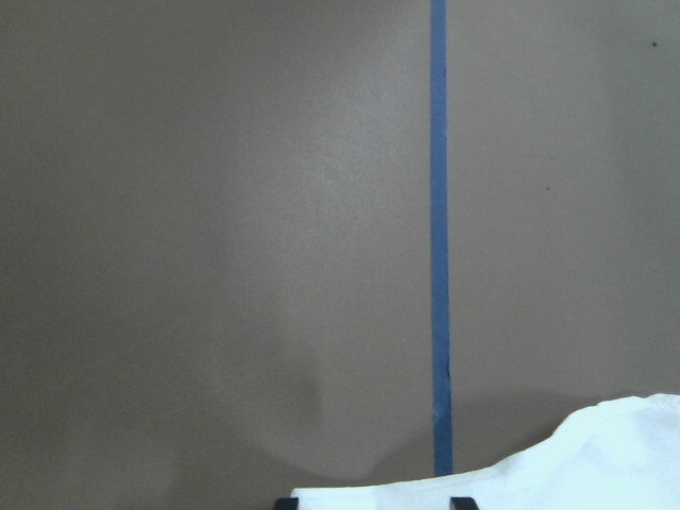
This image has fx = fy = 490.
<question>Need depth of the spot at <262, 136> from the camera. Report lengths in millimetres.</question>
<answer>218 millimeters</answer>
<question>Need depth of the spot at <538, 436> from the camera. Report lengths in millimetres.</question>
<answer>244 millimeters</answer>
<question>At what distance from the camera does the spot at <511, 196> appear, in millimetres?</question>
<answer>271 millimeters</answer>
